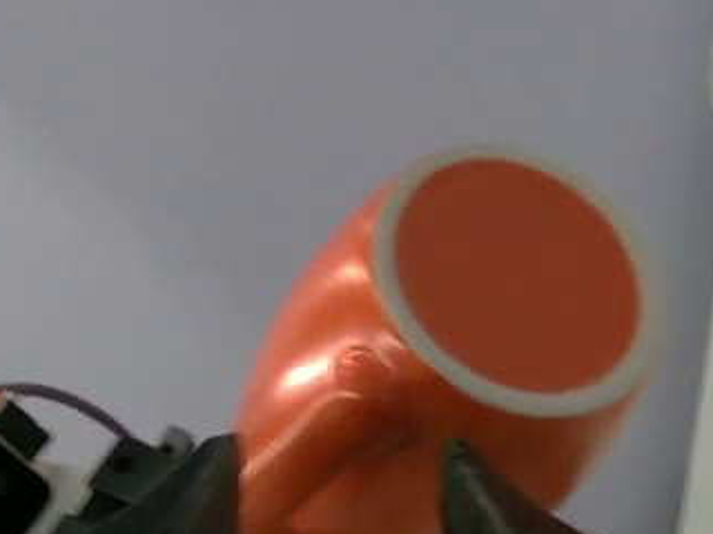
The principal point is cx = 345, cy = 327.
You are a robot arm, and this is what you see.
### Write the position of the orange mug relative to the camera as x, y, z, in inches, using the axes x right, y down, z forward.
0.9, -0.1, 6.0

